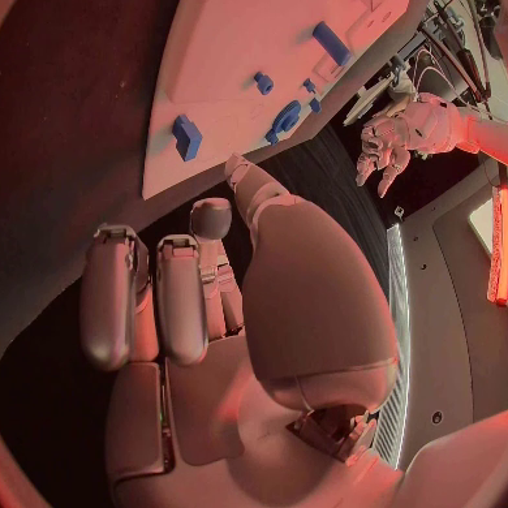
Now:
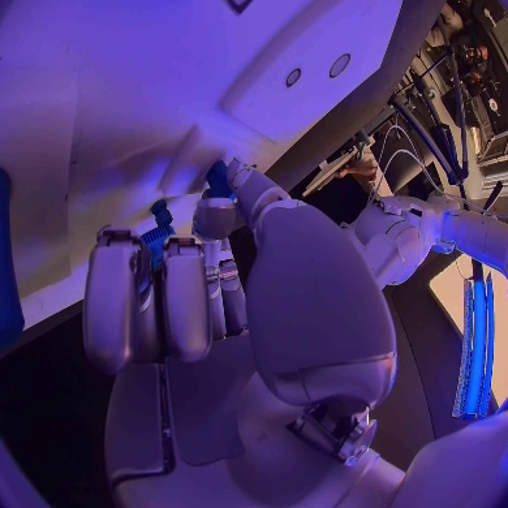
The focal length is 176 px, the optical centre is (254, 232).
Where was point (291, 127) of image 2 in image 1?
[359, 51]
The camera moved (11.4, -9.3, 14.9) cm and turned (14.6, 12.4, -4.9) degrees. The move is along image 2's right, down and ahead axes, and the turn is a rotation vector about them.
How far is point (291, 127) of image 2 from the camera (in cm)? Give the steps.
Same point in image 1: (359, 51)
Lens distortion: too large to triangulate
Depth: about 16.5 cm
